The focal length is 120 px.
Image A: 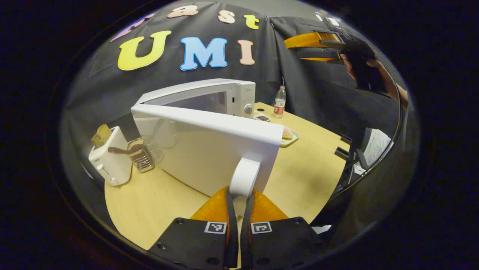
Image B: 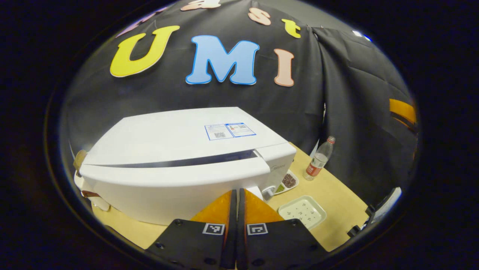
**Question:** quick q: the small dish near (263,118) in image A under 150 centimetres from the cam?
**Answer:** yes

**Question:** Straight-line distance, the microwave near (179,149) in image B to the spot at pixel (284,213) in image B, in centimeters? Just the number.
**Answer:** 38.4

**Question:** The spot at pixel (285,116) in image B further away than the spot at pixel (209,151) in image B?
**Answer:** yes

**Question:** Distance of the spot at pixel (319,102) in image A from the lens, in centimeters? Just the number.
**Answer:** 94.5

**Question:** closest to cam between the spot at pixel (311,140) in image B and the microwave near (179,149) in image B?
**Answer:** microwave near (179,149) in image B

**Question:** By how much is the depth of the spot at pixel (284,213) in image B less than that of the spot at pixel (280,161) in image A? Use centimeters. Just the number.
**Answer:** 13.6

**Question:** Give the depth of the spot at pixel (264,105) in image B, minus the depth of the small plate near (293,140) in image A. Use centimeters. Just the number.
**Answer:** 12.0

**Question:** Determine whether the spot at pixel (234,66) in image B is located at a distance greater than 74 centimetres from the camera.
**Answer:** no

